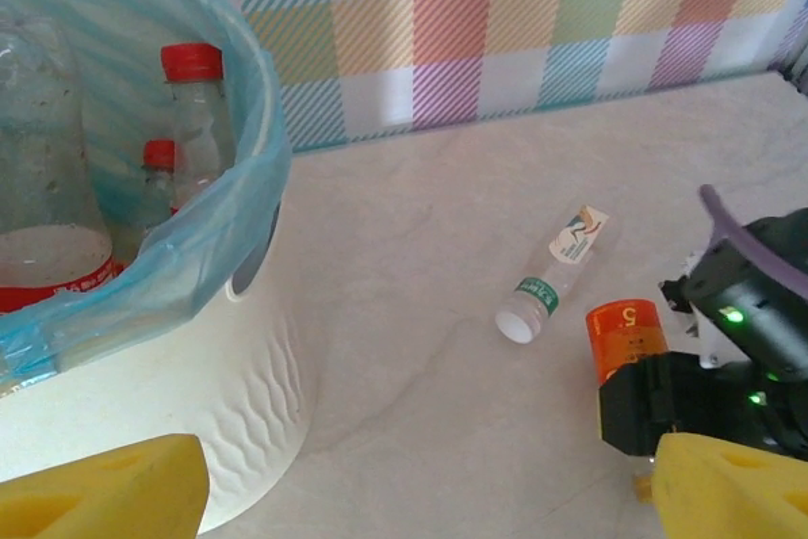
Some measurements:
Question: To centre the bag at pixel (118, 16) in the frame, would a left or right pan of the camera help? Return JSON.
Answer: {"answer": "left"}

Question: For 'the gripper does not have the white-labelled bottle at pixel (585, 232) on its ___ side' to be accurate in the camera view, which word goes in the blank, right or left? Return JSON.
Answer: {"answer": "left"}

